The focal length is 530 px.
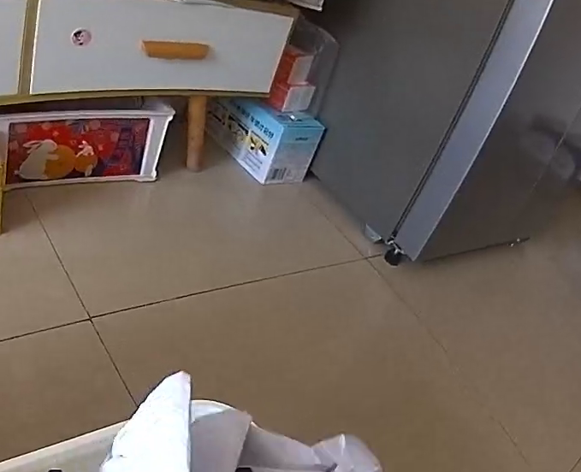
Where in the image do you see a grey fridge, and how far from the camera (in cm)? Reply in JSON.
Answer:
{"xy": [529, 47], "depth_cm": 81.1}

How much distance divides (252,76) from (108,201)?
36.7 cm

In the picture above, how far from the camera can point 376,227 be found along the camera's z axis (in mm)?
1129

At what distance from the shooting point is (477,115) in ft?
2.984

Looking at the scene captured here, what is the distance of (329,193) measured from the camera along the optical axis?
124.6 cm

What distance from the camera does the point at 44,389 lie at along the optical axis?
581mm

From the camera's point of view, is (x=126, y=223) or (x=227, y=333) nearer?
(x=227, y=333)

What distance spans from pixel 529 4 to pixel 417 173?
1.347 ft

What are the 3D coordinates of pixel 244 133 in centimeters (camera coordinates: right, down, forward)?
(-9.6, -23.2, 118.3)

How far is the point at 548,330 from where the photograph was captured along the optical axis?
47.62 inches

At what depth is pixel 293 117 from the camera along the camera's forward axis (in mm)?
1139

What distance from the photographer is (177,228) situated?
3.069ft

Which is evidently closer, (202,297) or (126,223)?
(202,297)

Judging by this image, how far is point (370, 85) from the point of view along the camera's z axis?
3.511 ft

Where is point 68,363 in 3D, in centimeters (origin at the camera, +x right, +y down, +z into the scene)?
(-28.6, 16.3, 62.6)

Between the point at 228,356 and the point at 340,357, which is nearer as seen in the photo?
the point at 228,356

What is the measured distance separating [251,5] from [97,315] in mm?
596

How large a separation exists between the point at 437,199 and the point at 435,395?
36.7 cm
